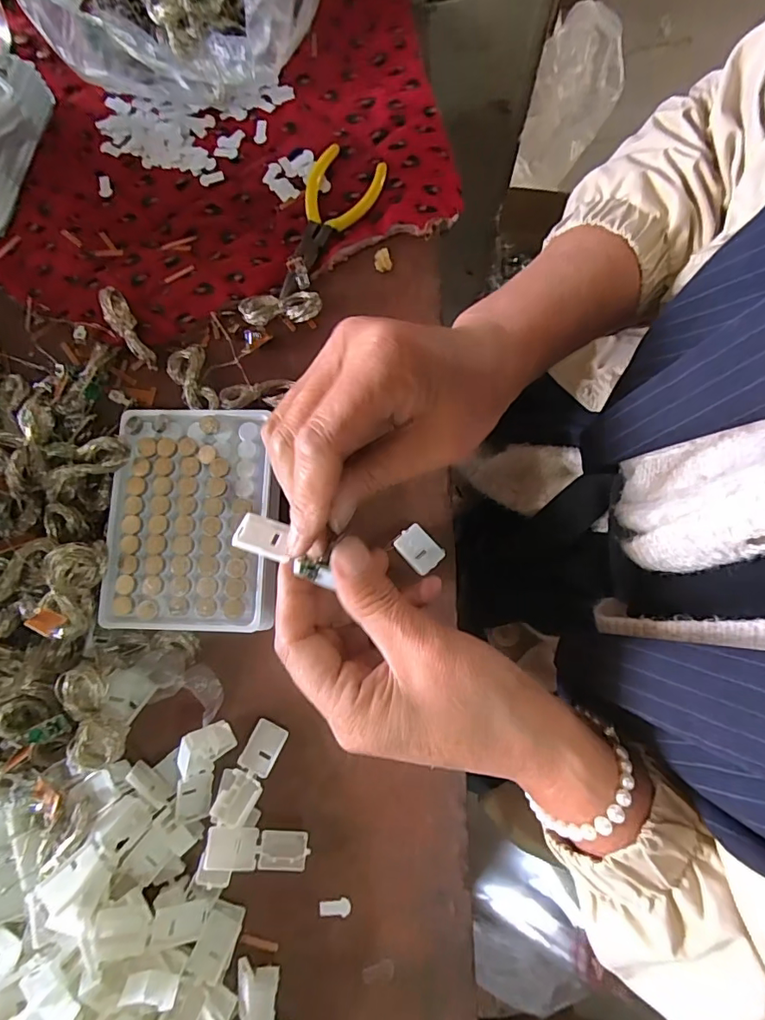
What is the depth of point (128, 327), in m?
0.318
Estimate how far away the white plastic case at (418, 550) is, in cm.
30.0
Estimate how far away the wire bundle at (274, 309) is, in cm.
32.6
